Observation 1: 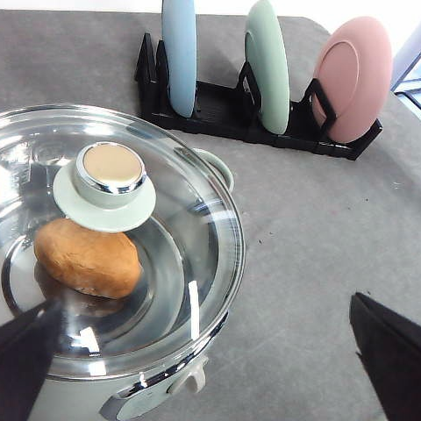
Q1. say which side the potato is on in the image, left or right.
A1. Left

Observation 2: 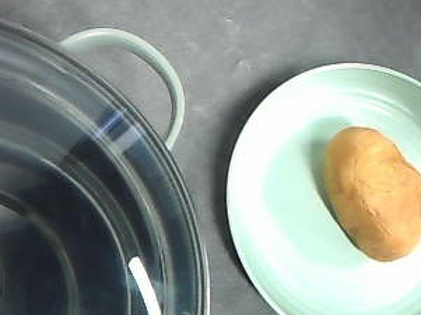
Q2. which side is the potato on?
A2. Right

